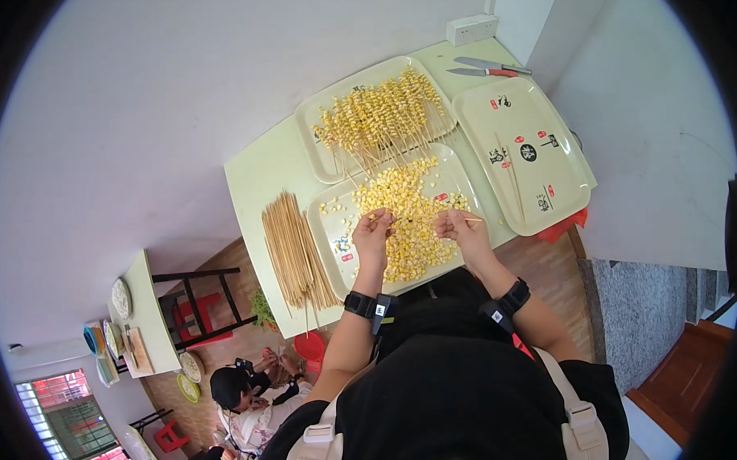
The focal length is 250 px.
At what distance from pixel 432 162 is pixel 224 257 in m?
1.416

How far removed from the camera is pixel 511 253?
3.715ft

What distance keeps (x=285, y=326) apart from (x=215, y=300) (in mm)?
1304

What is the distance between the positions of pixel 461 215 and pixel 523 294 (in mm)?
168

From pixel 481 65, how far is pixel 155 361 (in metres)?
1.820

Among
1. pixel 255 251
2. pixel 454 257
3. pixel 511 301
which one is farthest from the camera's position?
pixel 255 251

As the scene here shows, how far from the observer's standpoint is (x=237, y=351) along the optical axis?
1462 mm

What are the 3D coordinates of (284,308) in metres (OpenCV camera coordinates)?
(-0.225, 0.211, 0.625)

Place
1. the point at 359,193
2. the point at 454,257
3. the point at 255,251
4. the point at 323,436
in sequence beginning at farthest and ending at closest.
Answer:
the point at 255,251 → the point at 359,193 → the point at 454,257 → the point at 323,436

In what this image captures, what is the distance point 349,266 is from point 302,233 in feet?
0.484

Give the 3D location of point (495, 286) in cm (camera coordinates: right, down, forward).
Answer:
(20.3, 8.8, 35.8)

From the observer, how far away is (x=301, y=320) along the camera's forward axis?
2.010 ft

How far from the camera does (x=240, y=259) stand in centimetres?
148.0

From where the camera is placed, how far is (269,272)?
63.8cm

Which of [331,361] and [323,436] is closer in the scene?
[323,436]

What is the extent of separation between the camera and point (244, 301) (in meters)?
1.448

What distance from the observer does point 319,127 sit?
24.37 inches

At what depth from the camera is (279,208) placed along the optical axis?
0.634m

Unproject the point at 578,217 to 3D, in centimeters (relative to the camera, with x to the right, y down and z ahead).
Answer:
(88.4, -6.1, 78.2)

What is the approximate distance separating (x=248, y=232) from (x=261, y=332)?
1.043 meters

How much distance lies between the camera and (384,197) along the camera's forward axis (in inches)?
22.42

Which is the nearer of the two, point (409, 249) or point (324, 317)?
point (409, 249)

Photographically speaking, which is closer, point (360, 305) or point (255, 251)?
point (360, 305)
